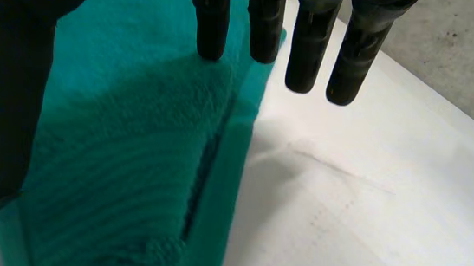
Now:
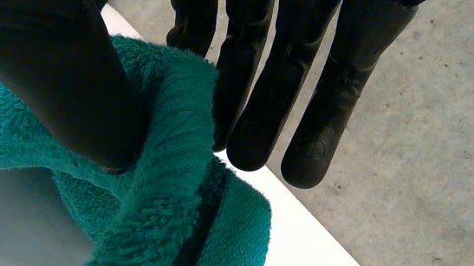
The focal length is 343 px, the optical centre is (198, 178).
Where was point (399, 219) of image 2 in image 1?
out of view
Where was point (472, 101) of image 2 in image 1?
out of view
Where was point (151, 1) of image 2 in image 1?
out of view
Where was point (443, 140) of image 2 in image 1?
out of view
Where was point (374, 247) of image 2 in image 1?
out of view
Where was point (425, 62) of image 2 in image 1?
out of view
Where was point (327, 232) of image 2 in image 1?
[437, 94]
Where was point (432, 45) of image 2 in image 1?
out of view
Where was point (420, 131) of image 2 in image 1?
out of view
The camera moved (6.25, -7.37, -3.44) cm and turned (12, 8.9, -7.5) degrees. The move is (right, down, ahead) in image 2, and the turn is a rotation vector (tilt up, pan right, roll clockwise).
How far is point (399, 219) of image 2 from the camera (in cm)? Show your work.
In image 1: out of view, so can't triangulate
Depth: about 61.4 cm
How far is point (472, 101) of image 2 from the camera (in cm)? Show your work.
In image 1: out of view, so can't triangulate
Depth: about 54.8 cm
